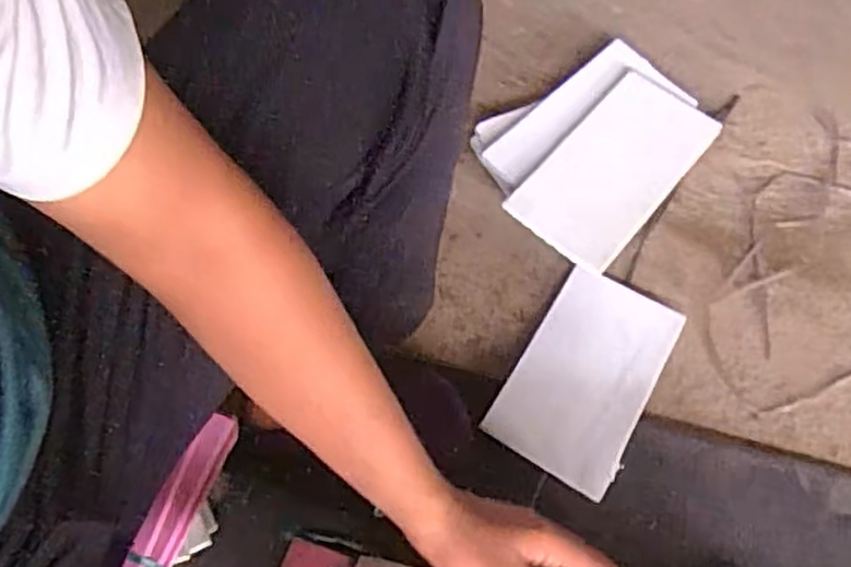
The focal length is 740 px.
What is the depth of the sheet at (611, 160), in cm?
90.7
